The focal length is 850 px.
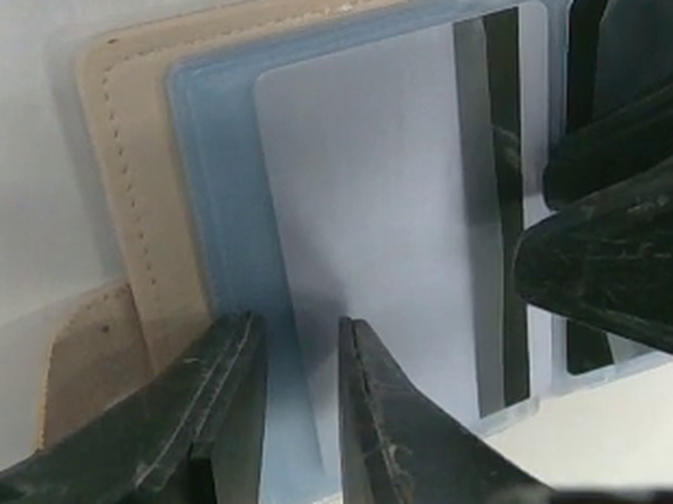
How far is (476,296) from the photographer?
16.8cm

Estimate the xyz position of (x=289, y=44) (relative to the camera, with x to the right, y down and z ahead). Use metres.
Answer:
(-0.007, -0.033, 0.133)

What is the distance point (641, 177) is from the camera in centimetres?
12.8

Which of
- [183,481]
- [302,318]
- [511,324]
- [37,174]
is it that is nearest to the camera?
[183,481]

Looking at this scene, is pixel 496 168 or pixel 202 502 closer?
pixel 202 502

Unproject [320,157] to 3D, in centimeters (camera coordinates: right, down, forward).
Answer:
(-0.3, -1.6, 14.2)

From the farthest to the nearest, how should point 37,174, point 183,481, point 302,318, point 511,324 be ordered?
point 511,324, point 302,318, point 37,174, point 183,481

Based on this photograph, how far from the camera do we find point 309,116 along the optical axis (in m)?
0.14

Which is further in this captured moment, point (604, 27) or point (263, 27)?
point (604, 27)

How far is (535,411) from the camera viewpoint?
0.625 ft

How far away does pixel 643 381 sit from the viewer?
216 mm

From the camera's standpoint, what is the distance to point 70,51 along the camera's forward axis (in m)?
0.12

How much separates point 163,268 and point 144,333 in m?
0.01

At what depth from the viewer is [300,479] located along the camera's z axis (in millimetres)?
172

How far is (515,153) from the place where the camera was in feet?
0.52

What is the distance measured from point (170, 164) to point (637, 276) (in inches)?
2.91

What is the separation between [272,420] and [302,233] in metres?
0.04

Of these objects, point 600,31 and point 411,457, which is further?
point 600,31

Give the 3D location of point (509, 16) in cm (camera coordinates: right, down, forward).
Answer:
(3.0, -4.1, 14.7)

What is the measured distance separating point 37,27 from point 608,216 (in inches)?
3.46

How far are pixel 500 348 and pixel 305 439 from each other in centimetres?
4.4

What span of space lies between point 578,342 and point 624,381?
0.03 meters

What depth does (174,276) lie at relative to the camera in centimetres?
14.2
